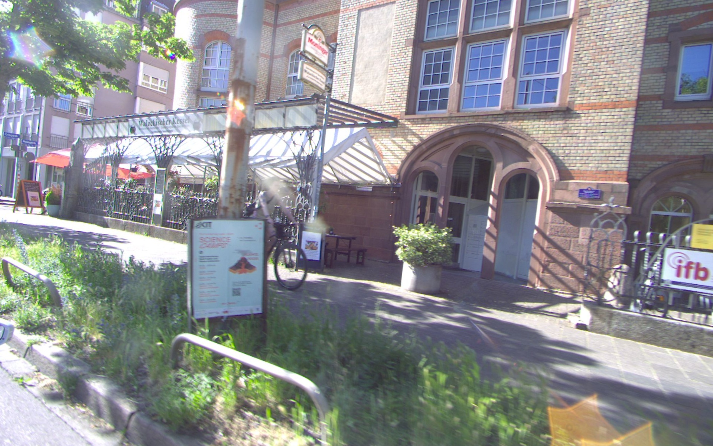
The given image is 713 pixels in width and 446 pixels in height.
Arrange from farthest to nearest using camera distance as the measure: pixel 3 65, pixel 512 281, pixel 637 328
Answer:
pixel 512 281 > pixel 3 65 > pixel 637 328

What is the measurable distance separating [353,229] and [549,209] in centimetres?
574

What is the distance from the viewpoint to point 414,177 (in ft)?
37.3

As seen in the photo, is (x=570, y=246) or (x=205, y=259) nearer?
(x=205, y=259)

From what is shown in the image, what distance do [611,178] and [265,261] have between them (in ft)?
28.3

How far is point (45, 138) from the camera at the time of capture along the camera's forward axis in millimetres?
27292

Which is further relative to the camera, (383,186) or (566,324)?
(383,186)

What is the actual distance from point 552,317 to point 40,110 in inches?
1396

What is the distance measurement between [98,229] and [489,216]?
12.8 metres

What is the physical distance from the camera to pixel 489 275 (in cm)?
1002

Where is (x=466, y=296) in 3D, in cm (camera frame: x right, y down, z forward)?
(212, 118, 714)

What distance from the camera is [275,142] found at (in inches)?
404

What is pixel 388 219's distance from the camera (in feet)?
37.5

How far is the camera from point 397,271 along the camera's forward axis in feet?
32.0

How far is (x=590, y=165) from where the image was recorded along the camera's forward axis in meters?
8.76

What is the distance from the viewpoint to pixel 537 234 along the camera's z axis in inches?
371

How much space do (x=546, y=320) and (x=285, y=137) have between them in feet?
26.2

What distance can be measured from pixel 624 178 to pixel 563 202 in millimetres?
1296

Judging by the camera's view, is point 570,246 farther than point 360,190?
No

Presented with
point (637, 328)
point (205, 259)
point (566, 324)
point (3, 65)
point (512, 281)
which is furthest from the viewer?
point (512, 281)

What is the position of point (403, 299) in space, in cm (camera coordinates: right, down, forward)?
(75, 107, 612)

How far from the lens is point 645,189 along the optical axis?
982cm

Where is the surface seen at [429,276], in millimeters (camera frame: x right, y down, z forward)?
(1314, 767, 6710)
